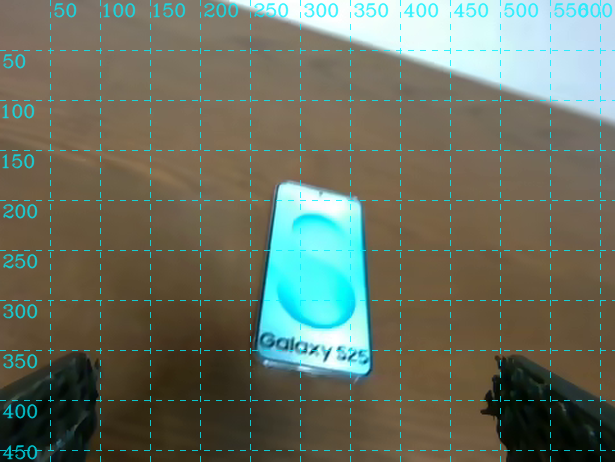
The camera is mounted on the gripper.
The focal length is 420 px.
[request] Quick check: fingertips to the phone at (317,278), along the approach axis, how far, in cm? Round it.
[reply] Around 16 cm
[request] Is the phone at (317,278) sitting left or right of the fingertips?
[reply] Right
